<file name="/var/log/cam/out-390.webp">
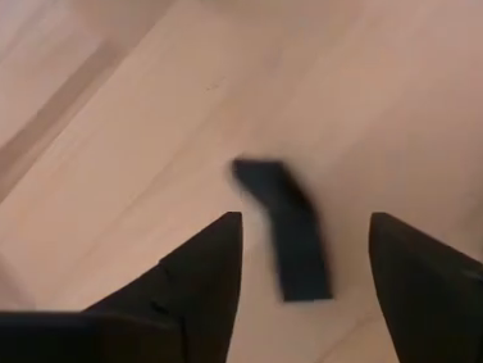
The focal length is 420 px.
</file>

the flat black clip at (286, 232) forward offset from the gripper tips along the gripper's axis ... 4.1 cm.
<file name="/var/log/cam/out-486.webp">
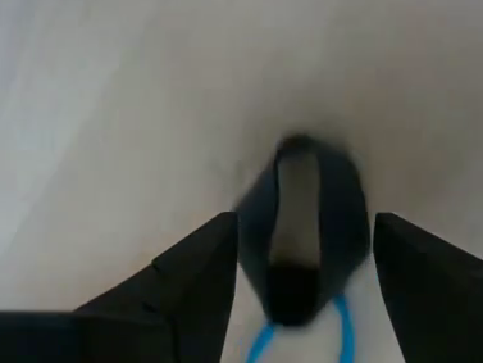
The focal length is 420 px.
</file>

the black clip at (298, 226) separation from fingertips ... 0.8 cm.
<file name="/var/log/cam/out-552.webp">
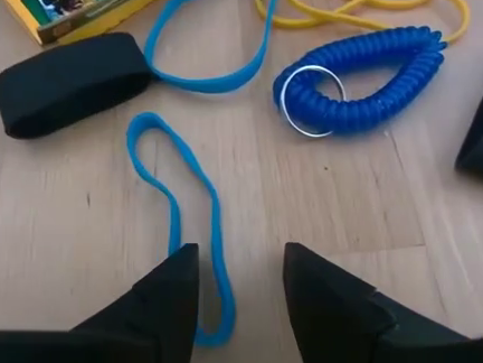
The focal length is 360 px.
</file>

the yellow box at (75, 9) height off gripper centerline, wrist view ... 7.7 cm up.
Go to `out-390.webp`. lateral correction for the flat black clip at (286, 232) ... 0.3 cm left.
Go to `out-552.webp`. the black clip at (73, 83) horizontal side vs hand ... Left.
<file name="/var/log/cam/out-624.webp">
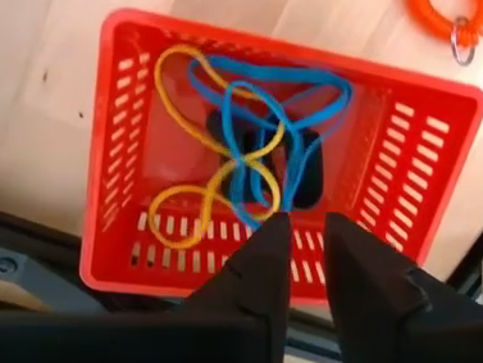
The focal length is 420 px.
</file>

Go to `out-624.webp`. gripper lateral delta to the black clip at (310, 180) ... 1.2 cm right.
